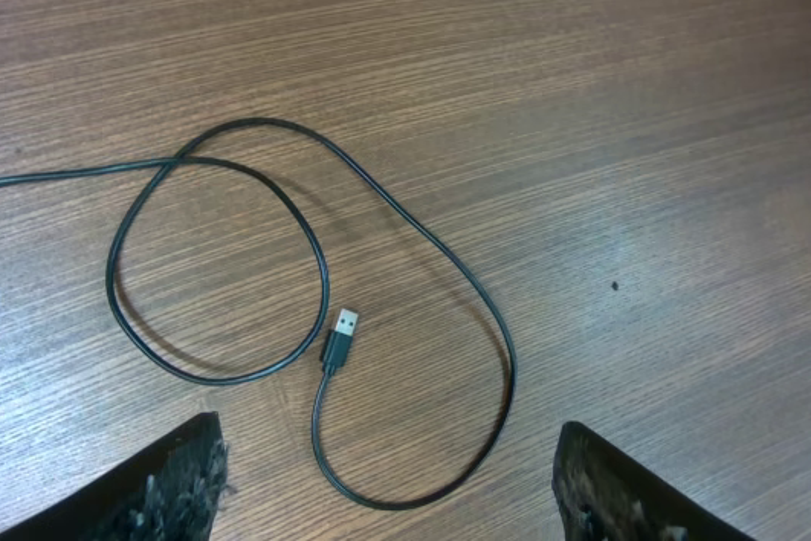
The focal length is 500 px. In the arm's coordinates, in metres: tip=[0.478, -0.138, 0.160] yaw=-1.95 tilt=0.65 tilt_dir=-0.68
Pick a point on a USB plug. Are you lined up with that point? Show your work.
USB plug: at (339, 335)
Going straight down, the gripper lands at: (321, 381)
Gap right in the image: about 0.008 m
Gap up in the image: about 0.024 m
Image right, in the arm's axes = (cos(yaw), sin(yaw)) = (cos(-1.95), sin(-1.95)) = (-0.370, -0.929)
Image up, in the arm's axes = (-sin(yaw), cos(yaw)) = (0.929, -0.370)
Move = gap right * image right + gap up * image up = 0.008 * (-0.370, -0.929) + 0.024 * (0.929, -0.370) = (0.019, -0.016) m
Target = tip + move = (0.478, -0.138) + (0.019, -0.016) = (0.497, -0.154) m
Length of the move = sqrt(0.019^2 + (-0.016)^2) = 0.025 m
Lined up (within 0.02 m)? 0.025 >= 0.02, so no
